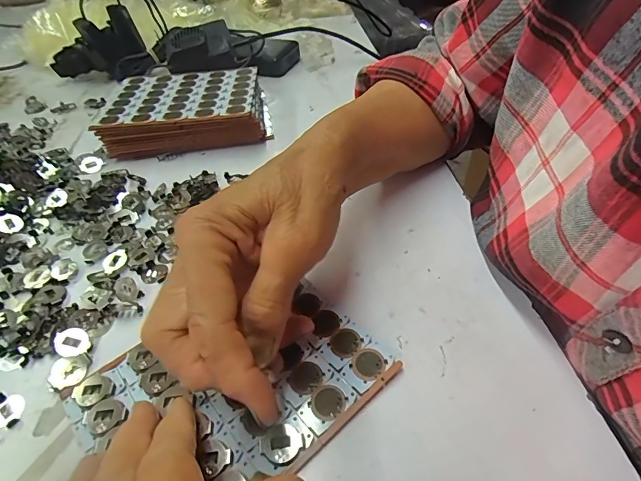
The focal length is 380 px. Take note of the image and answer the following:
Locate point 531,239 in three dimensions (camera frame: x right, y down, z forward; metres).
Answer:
(0.114, -0.001, 0.206)

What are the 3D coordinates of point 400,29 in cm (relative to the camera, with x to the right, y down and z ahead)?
(23.2, -61.4, 111.8)

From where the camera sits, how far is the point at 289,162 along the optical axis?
7.65 inches

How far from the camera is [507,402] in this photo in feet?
0.65

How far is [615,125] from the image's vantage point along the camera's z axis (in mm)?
173

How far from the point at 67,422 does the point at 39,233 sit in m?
0.17

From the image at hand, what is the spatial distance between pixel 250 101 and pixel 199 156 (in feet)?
0.24

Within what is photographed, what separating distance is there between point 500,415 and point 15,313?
29.9 centimetres

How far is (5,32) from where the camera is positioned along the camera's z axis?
0.68m

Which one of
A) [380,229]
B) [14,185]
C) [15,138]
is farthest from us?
[15,138]

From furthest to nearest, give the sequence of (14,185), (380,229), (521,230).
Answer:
(14,185) → (380,229) → (521,230)

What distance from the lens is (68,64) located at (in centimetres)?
51.4

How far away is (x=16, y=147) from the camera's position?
40.6 centimetres

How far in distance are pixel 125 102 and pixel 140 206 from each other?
14.0 centimetres

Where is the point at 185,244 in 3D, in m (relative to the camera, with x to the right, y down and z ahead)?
(-0.060, 0.002, 0.171)

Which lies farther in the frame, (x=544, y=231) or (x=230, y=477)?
(x=544, y=231)

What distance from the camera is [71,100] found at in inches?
19.11

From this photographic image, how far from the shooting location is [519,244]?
21.6cm

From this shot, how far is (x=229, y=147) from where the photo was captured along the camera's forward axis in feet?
1.27

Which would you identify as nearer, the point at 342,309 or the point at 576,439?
the point at 576,439

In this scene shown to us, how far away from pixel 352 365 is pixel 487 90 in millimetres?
230

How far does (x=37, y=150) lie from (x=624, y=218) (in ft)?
1.65
